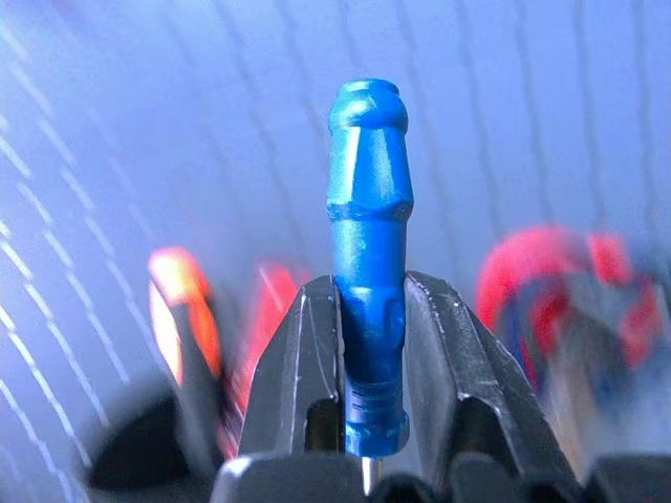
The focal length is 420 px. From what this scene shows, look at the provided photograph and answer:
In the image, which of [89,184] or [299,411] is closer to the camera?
[299,411]

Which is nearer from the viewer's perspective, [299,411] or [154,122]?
[299,411]

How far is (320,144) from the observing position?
234 millimetres

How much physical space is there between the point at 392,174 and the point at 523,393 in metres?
0.052

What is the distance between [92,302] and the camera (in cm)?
24.2

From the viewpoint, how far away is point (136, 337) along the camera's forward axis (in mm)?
248

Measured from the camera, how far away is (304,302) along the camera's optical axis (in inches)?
3.37

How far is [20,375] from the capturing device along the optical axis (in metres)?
0.249

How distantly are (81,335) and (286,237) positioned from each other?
0.137 meters

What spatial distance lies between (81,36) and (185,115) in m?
0.062

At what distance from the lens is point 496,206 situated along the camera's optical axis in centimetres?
24.4

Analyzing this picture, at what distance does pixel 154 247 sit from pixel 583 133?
0.257 m

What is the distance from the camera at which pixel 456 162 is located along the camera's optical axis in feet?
0.786

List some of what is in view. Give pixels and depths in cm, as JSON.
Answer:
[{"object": "blue-handled screwdriver", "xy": [367, 220], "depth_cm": 9.3}]

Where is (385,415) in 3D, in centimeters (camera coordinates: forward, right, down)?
(10.0, 1.2, 3.9)

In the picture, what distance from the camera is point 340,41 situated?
8.53 inches

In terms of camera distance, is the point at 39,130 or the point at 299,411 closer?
the point at 299,411

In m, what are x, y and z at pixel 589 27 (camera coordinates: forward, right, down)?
(0.218, 0.135, -0.120)
